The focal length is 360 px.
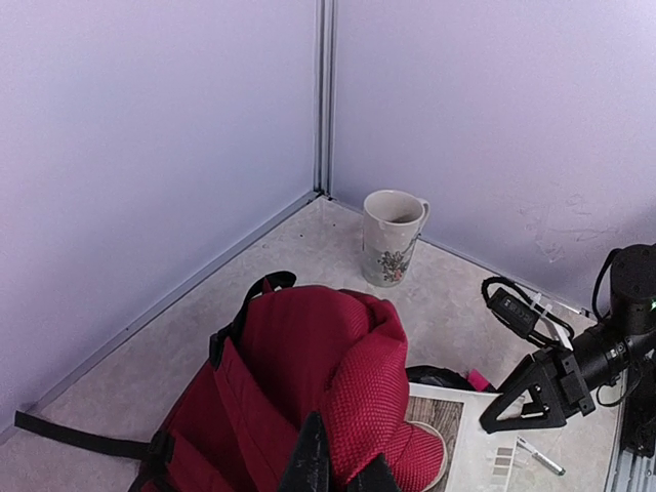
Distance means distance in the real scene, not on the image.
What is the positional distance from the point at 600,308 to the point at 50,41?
3.250 ft

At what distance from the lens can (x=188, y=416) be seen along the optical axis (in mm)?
370

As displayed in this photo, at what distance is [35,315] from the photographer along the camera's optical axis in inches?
14.59

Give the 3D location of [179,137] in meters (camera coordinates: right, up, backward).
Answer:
(-0.220, 0.160, -0.488)

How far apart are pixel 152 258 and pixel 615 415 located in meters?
0.770

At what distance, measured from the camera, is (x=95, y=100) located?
35.4cm

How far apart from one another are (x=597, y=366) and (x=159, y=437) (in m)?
0.472

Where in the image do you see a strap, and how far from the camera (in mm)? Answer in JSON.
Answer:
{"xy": [82, 436], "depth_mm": 359}

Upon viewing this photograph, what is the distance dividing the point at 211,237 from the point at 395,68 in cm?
46.0

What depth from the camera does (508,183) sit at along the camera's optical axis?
1.980ft

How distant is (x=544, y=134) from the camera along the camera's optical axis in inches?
20.28

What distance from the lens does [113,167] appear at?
1.353 ft

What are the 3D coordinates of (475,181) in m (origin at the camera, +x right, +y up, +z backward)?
(0.277, 0.123, -0.643)

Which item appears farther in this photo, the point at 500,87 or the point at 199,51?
the point at 500,87

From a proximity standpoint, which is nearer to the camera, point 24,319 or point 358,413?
point 358,413

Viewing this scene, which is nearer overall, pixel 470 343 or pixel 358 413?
pixel 358 413

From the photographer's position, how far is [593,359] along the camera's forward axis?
0.846ft

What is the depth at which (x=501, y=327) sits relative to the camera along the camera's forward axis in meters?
0.536
